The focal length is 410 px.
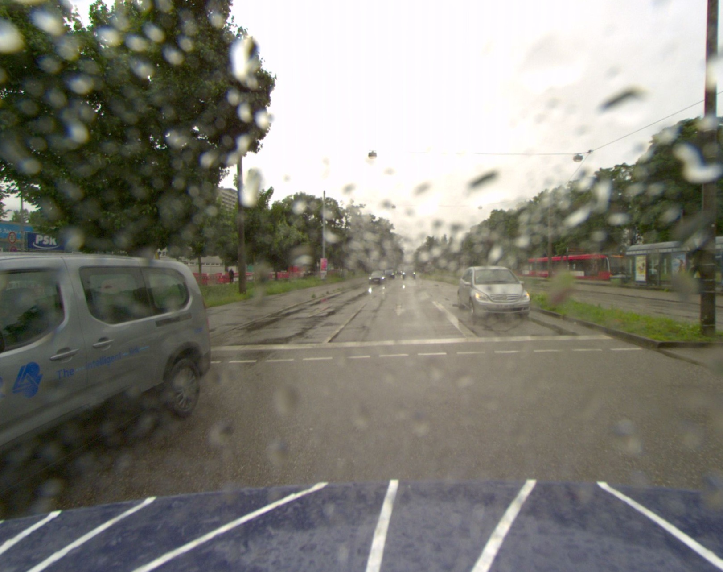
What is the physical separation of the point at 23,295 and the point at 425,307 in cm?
1485

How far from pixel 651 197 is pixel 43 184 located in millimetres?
56040

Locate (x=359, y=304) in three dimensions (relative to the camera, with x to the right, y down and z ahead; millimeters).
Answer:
(34, 885, 19708)

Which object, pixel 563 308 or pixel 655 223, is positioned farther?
pixel 655 223

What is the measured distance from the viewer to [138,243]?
13660mm

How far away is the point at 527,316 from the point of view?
11.6 meters

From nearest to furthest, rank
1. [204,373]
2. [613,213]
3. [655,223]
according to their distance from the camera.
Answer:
1. [204,373]
2. [655,223]
3. [613,213]

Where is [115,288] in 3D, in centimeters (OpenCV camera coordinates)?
(-224, 2, 396)

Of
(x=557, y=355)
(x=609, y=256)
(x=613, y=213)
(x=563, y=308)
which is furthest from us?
(x=613, y=213)

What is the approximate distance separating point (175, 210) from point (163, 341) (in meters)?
11.8

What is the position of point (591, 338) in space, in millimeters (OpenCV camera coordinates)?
(5187, 1179, 8723)

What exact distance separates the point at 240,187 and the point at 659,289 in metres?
26.5

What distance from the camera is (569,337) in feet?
30.2

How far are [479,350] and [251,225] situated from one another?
758 inches

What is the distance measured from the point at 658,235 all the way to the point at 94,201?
5457cm

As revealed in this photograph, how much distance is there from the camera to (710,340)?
23.2 ft

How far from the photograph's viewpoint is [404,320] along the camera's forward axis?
1332 cm

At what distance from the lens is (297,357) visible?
843cm

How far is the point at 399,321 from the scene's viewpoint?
1305 cm

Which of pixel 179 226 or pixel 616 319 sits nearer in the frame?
pixel 616 319

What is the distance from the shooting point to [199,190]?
1350 cm

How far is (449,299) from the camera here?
20.4m

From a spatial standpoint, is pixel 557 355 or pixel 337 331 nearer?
pixel 557 355
